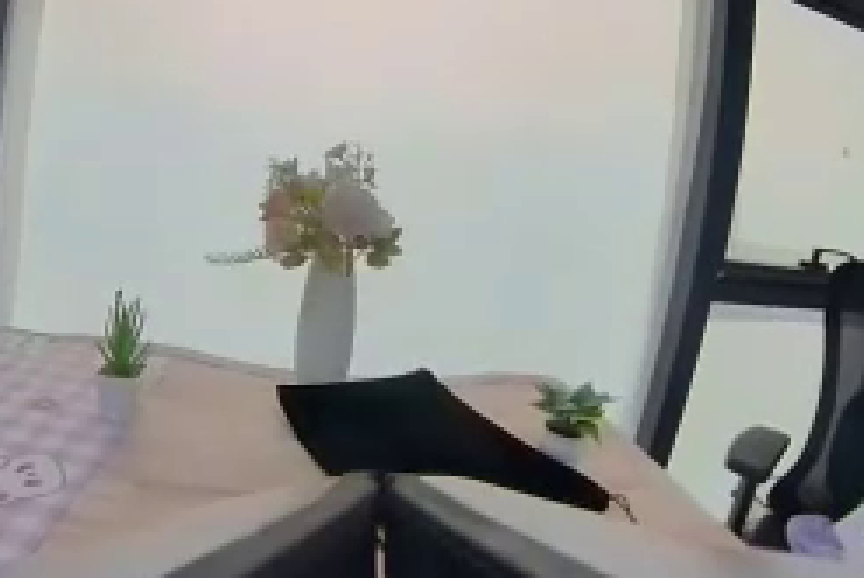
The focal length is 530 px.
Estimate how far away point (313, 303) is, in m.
0.66
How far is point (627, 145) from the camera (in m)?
1.18
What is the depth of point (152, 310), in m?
1.13
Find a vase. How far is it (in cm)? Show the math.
Pixel: (330, 296)
Endpoints: (320, 378), (332, 270)
Apparent size = √((332 - 320)² + (378 - 270)²) = 109 px
Physical size ≈ 14.2 cm
Depth = focal length · physical size / apparent size = 530 · 14.2 / 109 = 69.0 cm
